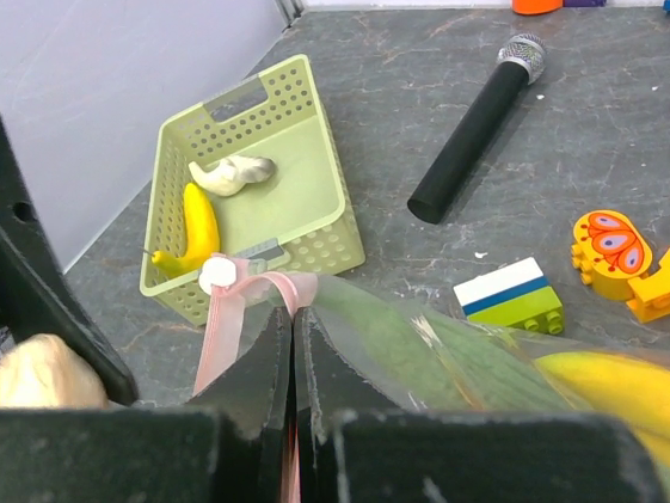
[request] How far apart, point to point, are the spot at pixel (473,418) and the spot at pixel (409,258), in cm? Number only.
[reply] 45.4
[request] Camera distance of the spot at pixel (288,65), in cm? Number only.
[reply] 61.9
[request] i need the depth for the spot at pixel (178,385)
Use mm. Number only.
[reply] 494
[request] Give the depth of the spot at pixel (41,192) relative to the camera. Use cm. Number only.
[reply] 70.1
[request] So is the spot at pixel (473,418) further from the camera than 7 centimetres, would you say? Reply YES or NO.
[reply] NO.
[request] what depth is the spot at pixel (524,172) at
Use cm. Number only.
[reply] 49.5
